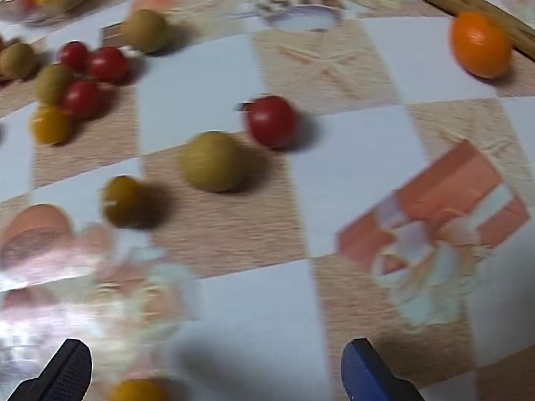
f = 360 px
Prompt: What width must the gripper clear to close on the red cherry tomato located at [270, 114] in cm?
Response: 2.1 cm

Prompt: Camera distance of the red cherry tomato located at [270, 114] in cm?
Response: 13.8 cm

